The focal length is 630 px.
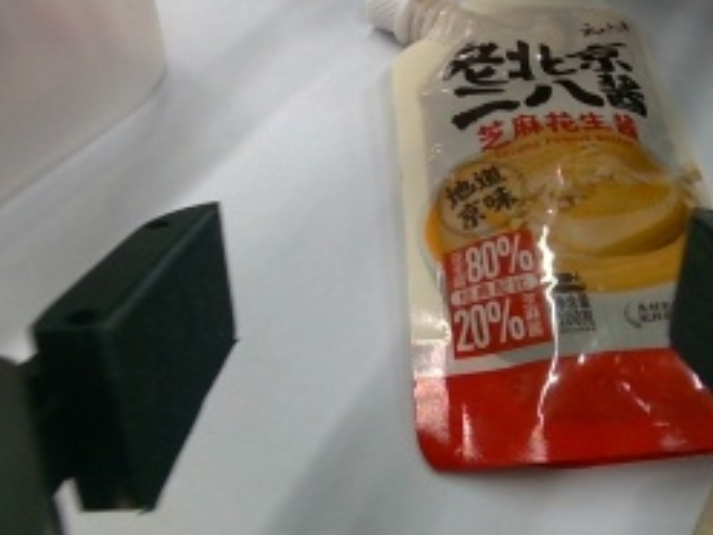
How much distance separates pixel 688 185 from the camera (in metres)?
0.167

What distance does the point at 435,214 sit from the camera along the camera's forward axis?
0.550 ft

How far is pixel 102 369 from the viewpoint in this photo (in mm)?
73

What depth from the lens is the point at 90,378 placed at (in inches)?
2.89

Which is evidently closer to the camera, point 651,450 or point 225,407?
point 651,450

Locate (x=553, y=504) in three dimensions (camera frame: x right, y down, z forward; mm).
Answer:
(44, 53, 136)

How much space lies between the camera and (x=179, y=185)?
188 mm

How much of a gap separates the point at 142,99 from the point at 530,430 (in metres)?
0.155

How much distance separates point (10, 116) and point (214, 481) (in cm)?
10.8

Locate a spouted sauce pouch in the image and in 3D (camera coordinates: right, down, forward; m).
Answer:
(547, 240), at (0.047, -0.007, 0.150)

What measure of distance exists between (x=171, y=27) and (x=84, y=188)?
7.4 centimetres

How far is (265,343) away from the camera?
160mm

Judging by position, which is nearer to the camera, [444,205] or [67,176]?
[444,205]

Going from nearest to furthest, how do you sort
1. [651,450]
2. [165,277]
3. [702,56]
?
[165,277] → [651,450] → [702,56]

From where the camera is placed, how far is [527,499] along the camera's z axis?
0.137 m

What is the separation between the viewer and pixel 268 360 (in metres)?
0.157

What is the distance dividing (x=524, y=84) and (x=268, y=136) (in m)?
0.080

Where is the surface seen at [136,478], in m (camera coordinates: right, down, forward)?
(-0.026, 0.025, 0.078)
